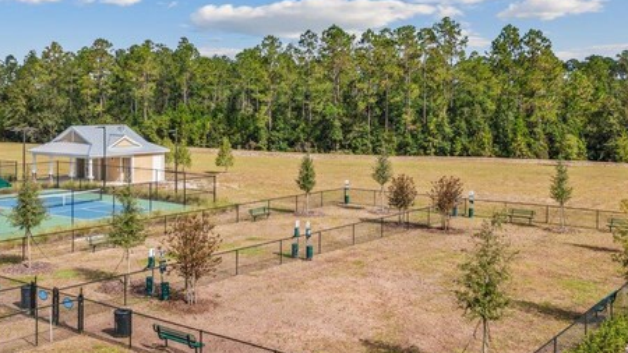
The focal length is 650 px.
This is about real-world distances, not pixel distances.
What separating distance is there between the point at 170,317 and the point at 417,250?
652 inches

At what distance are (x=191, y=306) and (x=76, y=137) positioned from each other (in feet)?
140

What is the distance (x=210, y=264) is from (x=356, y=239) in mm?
15345

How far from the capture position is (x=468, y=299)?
17.8m

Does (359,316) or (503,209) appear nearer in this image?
(359,316)

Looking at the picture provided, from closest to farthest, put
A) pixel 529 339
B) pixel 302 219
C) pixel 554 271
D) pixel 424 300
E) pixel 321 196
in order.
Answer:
1. pixel 529 339
2. pixel 424 300
3. pixel 554 271
4. pixel 302 219
5. pixel 321 196

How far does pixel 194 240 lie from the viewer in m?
23.8

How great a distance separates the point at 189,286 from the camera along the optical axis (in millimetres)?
25161

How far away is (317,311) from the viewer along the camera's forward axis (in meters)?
23.6

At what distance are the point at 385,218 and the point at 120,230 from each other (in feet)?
74.0

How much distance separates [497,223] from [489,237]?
8.39 ft

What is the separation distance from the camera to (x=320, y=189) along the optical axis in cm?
6242

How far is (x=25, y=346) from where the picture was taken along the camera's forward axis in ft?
63.1

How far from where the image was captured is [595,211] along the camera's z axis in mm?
46248

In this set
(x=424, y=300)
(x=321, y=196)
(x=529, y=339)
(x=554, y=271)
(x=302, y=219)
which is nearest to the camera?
(x=529, y=339)

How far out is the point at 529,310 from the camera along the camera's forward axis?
24.5 m

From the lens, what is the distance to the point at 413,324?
73.6 ft

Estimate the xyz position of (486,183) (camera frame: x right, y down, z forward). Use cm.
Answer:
(1807, 76, 6850)

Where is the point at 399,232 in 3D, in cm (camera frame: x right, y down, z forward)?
(538, 352, 4074)

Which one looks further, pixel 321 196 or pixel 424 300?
pixel 321 196

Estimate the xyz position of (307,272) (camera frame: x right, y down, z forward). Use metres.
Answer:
(-0.29, 4.43, 29.66)

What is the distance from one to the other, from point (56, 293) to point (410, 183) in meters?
27.5

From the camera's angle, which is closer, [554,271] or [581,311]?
[581,311]
